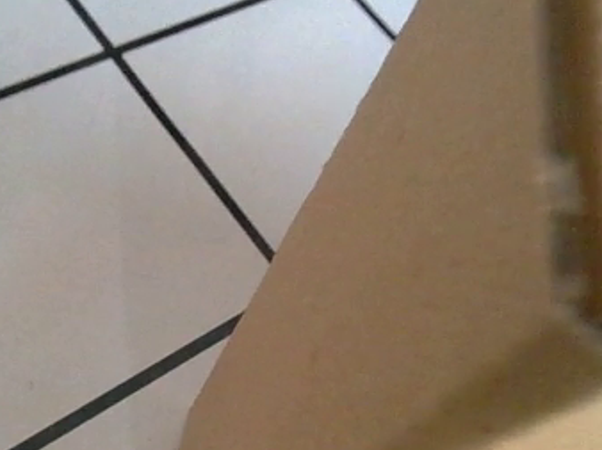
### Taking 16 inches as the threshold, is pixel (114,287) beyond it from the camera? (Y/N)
N

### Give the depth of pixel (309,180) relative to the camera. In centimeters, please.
23.2 centimeters

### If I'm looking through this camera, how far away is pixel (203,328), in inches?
7.6 inches

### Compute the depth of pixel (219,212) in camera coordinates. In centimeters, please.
21.5 centimeters

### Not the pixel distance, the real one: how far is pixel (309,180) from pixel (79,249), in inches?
3.1 inches

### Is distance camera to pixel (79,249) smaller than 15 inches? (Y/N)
Y

